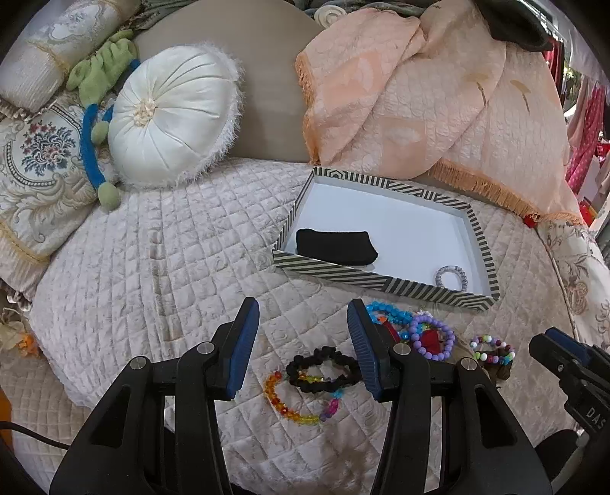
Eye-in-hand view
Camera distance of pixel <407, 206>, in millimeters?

414 millimeters

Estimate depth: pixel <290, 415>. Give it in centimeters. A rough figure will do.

18 centimeters

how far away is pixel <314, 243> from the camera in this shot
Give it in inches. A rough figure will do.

12 inches

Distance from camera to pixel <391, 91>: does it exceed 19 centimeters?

yep

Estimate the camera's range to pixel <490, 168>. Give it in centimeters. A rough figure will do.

39 centimeters

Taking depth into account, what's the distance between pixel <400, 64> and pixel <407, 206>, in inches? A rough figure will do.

13 inches

